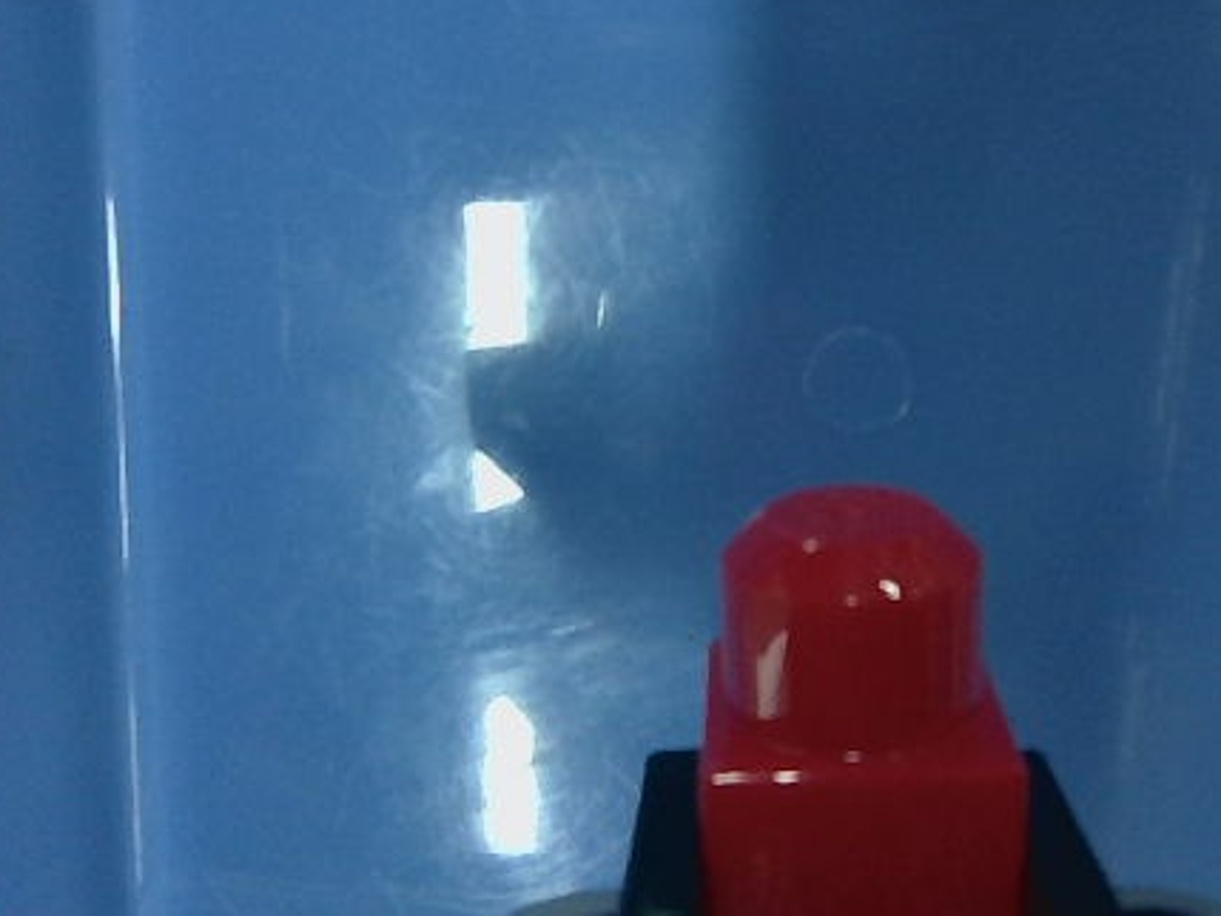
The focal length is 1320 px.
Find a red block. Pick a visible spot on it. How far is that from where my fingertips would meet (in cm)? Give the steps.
Where the fingertips would meet: pixel (844, 831), depth ≈ 16.0 cm
Red block: pixel (863, 772), depth ≈ 12.6 cm
Forward = object depth - fingertip depth = 12.6 - 16.0 = -3.4 cm
Right of the fingertips ≈ -0.1 cm
Down from the fingertips ≈ -1.8 cm
Straight-line distance = sqrt(forward^2 + right^2 + down^2) = sqrt((-3.4)^2 + (-0.1)^2 + (-1.8)^2) = 3.8 cm
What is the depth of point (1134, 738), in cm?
20.6
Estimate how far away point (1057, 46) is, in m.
0.184
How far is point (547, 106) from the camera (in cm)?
18.3
